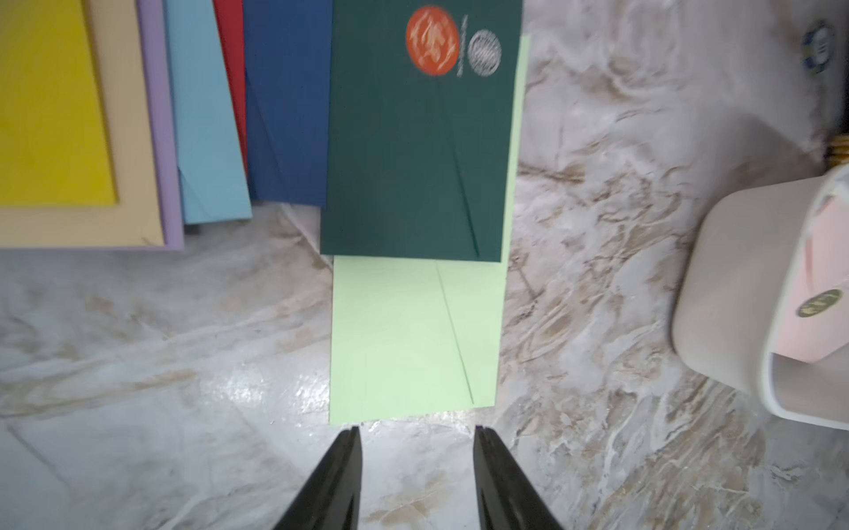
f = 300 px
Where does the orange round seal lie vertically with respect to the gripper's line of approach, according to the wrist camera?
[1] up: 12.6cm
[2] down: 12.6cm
1
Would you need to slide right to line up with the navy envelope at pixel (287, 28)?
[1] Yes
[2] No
2
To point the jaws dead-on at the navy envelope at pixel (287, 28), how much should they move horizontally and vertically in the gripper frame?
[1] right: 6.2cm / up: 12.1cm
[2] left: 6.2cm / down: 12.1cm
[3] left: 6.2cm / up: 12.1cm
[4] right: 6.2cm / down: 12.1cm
3
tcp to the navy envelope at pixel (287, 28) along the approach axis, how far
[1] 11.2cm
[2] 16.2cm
1
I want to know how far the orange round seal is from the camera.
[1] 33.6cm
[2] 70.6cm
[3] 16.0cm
3
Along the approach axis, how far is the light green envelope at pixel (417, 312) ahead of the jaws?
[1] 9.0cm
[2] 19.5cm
1
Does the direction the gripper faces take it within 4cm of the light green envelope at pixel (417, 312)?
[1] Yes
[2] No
1
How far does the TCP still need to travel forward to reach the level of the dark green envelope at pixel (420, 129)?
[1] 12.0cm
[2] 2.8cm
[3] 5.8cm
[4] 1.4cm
1
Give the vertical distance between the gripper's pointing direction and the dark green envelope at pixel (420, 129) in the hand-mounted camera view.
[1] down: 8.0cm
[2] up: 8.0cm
2
